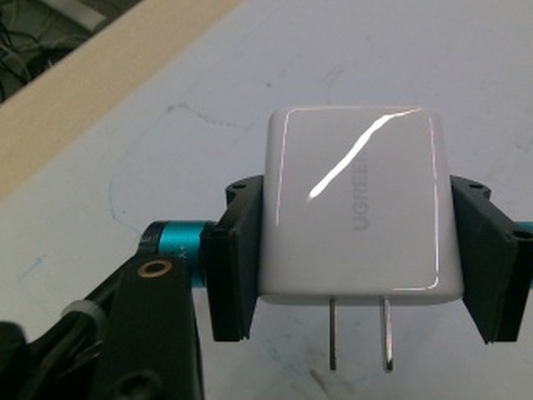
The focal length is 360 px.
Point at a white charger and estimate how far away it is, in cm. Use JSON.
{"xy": [358, 247], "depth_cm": 9.1}
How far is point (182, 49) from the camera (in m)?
0.243
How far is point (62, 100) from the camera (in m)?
0.245
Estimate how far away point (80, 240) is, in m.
0.184
